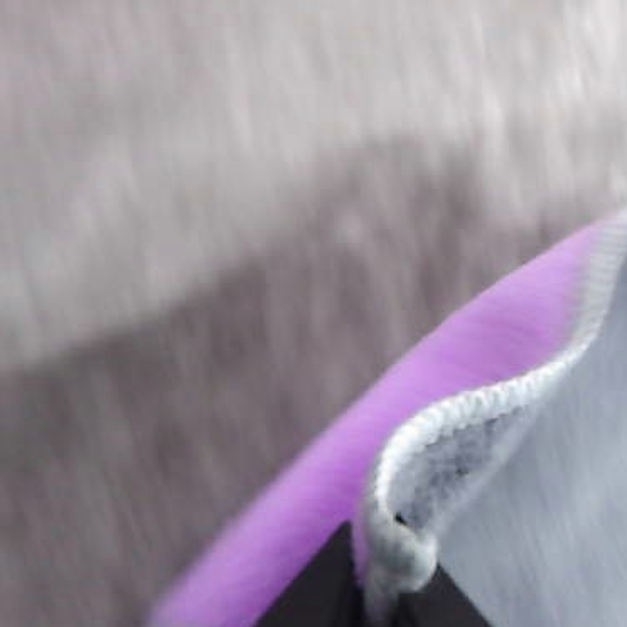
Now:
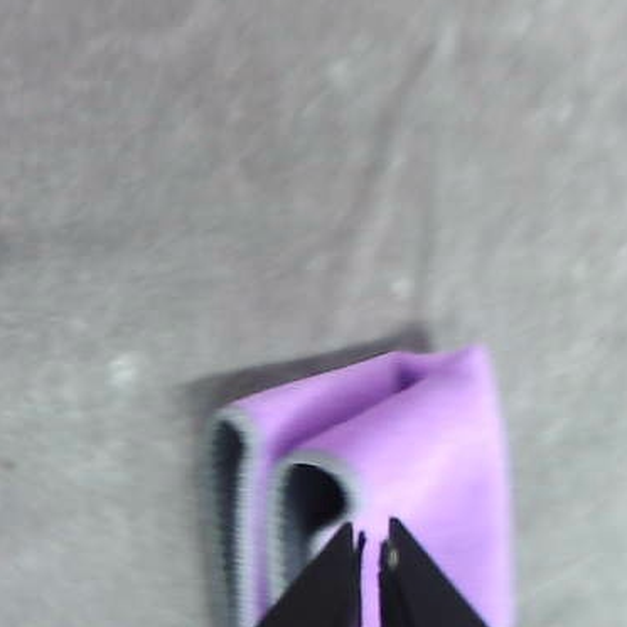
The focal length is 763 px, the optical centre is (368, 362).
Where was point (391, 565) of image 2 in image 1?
on the gripper
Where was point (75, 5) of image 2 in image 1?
out of view
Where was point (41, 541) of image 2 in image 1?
out of view
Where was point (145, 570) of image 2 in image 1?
out of view
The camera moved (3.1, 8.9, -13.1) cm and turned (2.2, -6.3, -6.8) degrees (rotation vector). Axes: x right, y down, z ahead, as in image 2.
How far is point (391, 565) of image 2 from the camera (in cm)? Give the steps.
In image 1: it moves with the camera, so can't triangulate
Depth ≈ 10.9 cm
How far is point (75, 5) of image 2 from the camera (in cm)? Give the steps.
In image 1: out of view, so can't triangulate
Depth ≈ 23.9 cm
